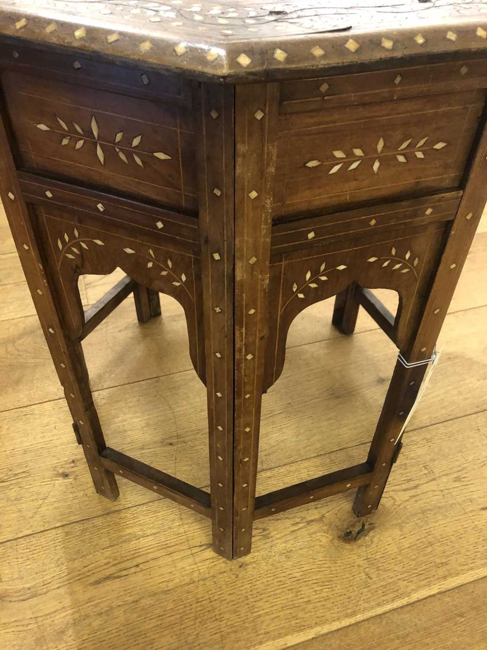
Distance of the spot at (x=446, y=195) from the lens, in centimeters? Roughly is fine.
81 cm

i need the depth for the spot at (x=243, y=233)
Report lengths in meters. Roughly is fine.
0.73 m

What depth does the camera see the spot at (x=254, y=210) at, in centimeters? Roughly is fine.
72 cm

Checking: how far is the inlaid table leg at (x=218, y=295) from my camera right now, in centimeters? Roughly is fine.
79 cm

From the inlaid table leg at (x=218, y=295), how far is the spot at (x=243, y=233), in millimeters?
82 mm

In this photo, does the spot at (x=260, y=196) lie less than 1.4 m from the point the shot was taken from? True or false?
true

